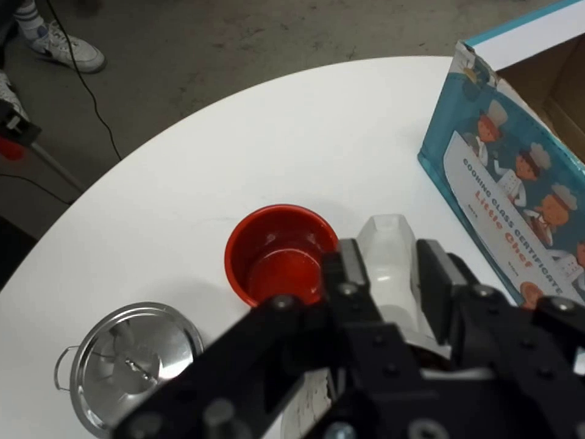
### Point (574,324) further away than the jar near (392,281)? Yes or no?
No.

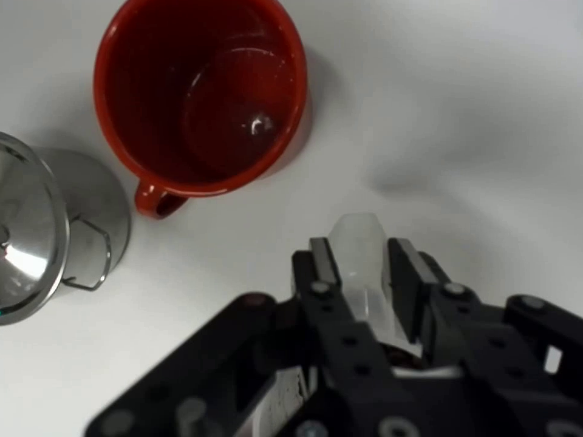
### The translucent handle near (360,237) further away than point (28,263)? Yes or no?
No.

